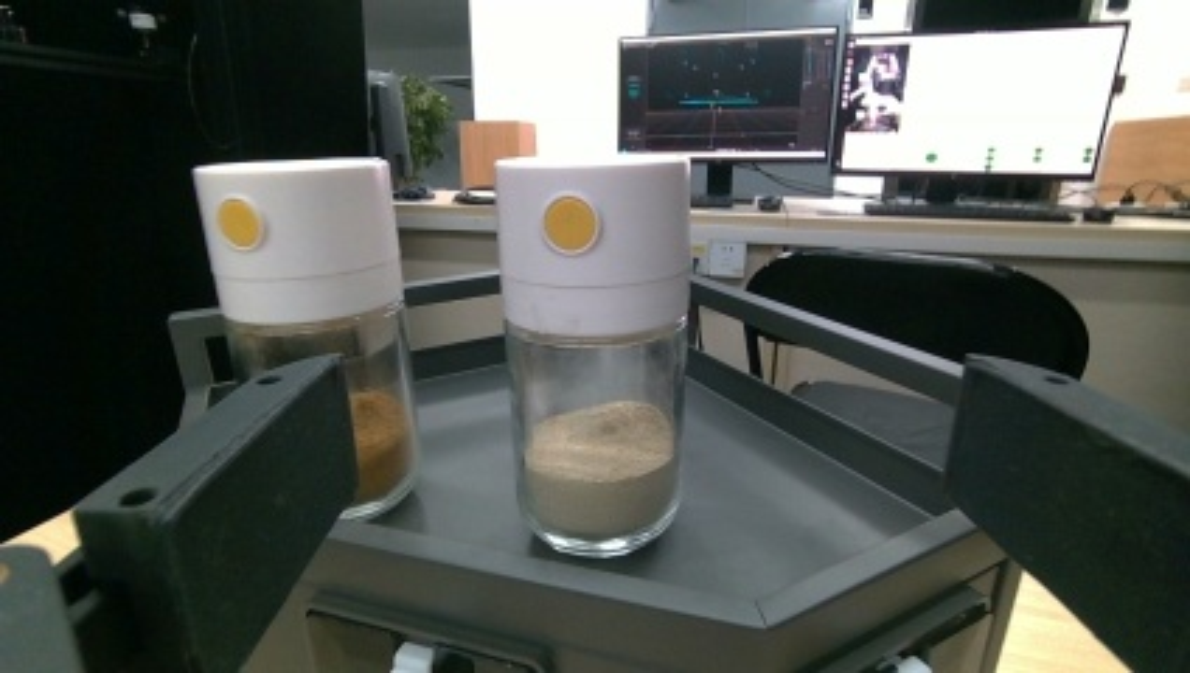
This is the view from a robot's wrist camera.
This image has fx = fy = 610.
Query: How much jaw opening does the pale-powder jar at (x=596, y=351) require? Give it in m.
Result: 0.060 m
Query: How far does the brown-spice jar at (x=312, y=329) lie from the point of view of this shot? Give it in m.
Result: 0.207 m
